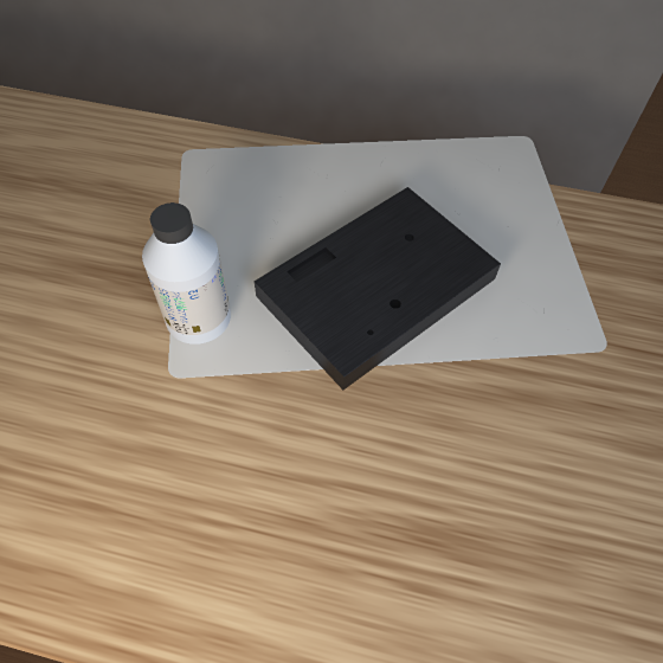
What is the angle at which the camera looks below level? 57 degrees
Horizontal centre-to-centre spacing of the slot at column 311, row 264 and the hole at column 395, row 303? 8.7 cm
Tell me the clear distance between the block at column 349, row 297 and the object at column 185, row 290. 2.7 cm
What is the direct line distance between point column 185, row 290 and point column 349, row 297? 14.9 cm
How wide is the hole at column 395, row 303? 1.0 cm
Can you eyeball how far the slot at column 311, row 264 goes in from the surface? 0.6 cm
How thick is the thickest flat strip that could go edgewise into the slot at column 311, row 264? 1.6 cm
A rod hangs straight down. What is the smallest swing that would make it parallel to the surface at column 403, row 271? 90 degrees
